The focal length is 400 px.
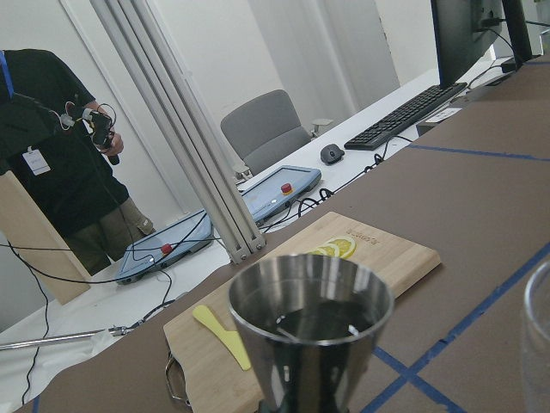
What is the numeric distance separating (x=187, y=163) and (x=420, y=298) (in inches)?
15.63

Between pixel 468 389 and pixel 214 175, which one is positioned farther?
pixel 214 175

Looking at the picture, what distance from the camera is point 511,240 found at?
424mm

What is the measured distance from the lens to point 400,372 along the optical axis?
38.3 cm

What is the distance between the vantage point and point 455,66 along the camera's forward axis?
0.839 metres

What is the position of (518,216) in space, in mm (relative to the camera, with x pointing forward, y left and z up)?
(445, -271, -8)

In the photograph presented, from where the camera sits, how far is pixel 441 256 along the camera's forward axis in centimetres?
46.8

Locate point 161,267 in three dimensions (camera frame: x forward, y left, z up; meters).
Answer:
(1.076, 0.308, -0.157)

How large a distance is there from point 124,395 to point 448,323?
18.23 inches

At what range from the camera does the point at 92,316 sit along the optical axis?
109.5 cm

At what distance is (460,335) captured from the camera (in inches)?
14.78

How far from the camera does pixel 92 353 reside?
854 millimetres

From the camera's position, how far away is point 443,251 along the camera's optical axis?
1.551 feet

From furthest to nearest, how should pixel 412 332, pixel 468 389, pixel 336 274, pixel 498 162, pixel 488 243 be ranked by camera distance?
pixel 498 162, pixel 488 243, pixel 412 332, pixel 468 389, pixel 336 274

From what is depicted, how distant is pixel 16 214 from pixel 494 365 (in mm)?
1176

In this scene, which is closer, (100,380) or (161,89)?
(161,89)

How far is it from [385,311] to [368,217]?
43.4 centimetres

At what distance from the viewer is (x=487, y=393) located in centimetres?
32.1

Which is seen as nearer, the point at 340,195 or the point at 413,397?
the point at 413,397

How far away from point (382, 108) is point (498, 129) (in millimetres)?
629

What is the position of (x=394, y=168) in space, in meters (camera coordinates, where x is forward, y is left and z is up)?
(0.699, -0.207, 0.071)

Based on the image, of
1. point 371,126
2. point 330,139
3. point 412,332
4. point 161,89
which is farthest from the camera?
point 330,139

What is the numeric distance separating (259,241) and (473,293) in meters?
0.382
